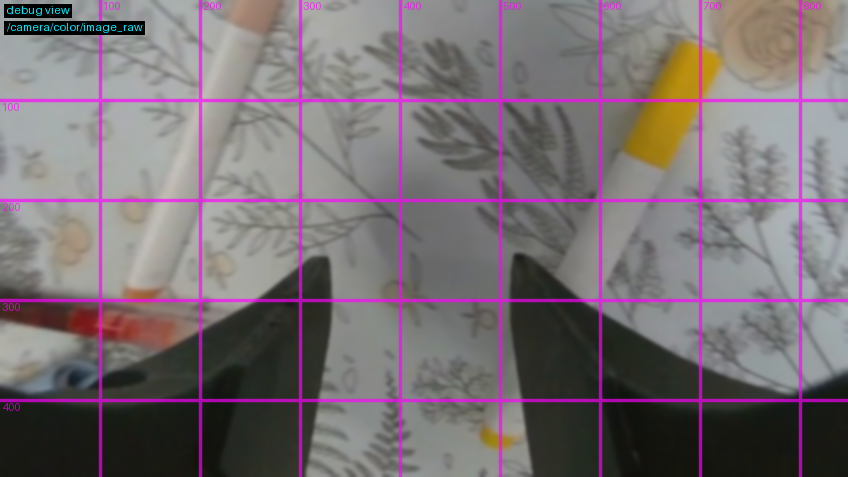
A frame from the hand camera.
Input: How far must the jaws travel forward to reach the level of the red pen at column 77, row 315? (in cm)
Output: approx. 1.0 cm
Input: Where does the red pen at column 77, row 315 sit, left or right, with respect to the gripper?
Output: left
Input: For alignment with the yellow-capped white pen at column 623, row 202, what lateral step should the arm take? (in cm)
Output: right: 5.4 cm
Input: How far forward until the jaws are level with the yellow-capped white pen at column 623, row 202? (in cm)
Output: approx. 1.9 cm
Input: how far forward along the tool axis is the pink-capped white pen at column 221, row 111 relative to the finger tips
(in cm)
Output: approx. 5.0 cm
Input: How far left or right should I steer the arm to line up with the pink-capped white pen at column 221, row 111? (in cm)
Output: left: 5.9 cm
